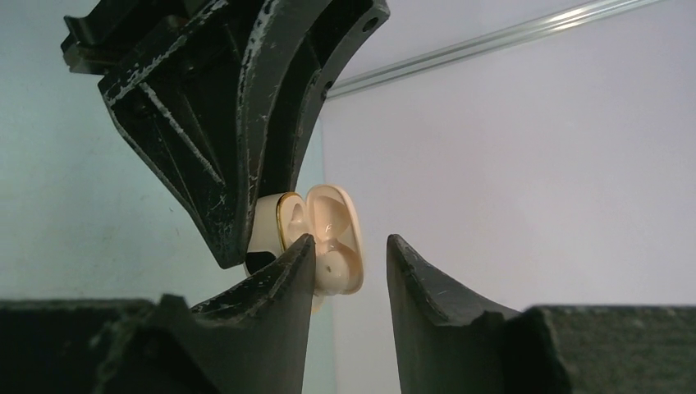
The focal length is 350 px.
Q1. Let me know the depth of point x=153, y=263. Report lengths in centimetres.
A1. The camera is 43 centimetres from point x=153, y=263.

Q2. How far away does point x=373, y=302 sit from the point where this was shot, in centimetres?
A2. Depth: 81 centimetres.

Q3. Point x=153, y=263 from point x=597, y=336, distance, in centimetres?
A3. ~48 centimetres

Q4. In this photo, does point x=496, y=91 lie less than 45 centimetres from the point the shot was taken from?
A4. Nope

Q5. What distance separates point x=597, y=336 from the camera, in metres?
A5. The depth is 0.03 metres.

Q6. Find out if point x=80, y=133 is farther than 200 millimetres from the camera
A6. Yep

